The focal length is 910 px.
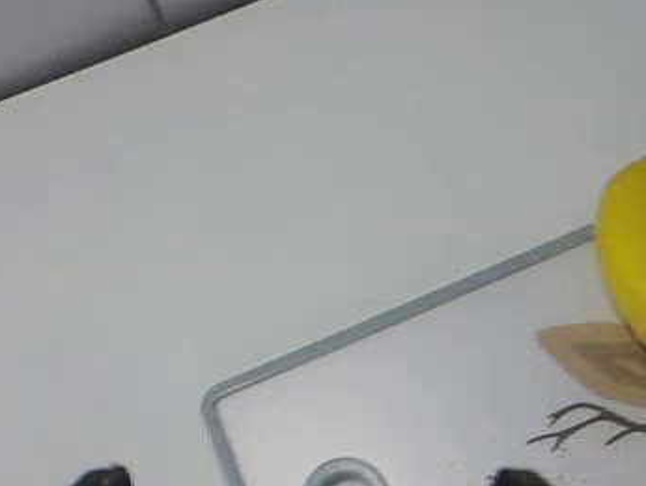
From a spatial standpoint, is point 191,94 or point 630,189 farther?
point 191,94

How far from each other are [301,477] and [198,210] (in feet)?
0.513

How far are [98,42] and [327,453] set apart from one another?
28.3 cm

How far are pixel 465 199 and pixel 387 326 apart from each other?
0.080 meters

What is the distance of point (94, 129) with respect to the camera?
521mm

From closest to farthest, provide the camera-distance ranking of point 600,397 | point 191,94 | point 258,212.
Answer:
1. point 600,397
2. point 258,212
3. point 191,94

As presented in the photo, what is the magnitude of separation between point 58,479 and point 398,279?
19.1cm

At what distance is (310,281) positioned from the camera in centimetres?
45.8

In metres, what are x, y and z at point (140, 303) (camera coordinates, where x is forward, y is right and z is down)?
(0.467, -0.094, 0.031)

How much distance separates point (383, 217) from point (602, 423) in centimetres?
14.5

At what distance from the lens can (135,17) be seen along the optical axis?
53.8 cm

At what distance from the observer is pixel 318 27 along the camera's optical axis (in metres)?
0.530

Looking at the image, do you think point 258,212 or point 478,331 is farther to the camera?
point 258,212

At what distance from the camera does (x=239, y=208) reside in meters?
0.484

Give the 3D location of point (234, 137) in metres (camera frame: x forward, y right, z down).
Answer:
(0.505, -0.049, -0.058)

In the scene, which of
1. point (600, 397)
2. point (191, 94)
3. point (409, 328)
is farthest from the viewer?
point (191, 94)

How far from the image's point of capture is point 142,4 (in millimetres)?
533

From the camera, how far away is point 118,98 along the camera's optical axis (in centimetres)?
52.9

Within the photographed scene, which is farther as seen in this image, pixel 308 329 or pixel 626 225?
pixel 308 329

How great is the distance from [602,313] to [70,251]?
27.2cm

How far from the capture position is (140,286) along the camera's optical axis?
1.547 feet

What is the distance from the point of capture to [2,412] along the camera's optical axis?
0.451 m

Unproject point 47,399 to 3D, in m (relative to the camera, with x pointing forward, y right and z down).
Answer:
(0.451, -0.138, 0.078)
